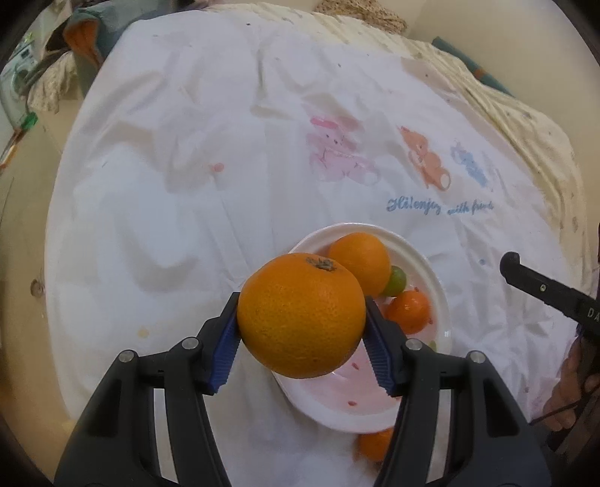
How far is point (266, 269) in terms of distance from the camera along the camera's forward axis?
0.098 m

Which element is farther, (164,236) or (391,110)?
(391,110)

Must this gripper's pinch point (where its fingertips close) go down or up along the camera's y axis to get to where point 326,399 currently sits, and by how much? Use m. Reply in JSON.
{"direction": "down", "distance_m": 0.093}

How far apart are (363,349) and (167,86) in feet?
1.340

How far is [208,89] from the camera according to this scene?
0.861ft

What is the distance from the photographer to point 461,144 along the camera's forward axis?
1.316ft

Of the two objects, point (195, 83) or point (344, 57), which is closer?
point (195, 83)

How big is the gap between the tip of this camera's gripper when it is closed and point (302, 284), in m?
0.046

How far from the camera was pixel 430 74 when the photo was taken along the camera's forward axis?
529 mm

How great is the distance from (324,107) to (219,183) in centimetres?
22.2

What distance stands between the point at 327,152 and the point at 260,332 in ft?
0.834

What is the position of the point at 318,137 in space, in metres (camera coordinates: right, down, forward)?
(0.022, -0.136, 0.284)

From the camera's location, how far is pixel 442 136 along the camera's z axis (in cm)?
38.6

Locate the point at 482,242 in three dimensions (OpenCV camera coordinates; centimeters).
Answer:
(28.4, 0.3, 27.9)

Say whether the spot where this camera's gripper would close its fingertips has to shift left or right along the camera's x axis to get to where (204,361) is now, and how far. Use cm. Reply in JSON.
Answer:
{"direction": "left", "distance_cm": 3.3}

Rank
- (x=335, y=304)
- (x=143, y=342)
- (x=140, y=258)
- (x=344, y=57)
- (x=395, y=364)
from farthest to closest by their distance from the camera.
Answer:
(x=344, y=57) → (x=140, y=258) → (x=143, y=342) → (x=335, y=304) → (x=395, y=364)

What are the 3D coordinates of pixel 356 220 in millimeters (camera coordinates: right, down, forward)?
(61, -22, 249)

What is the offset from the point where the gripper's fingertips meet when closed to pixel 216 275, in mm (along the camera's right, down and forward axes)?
(-66, -7, 42)

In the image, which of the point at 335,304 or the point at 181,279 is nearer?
the point at 335,304

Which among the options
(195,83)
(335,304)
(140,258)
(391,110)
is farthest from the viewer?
(391,110)

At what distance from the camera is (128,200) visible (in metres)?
0.170

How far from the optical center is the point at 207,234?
185 millimetres

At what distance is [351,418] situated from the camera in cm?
14.2

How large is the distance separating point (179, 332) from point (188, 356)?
10.2 cm

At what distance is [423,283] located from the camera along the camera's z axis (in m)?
0.227

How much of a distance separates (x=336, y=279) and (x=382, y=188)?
0.721 feet

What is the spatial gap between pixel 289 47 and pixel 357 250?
1.640 ft
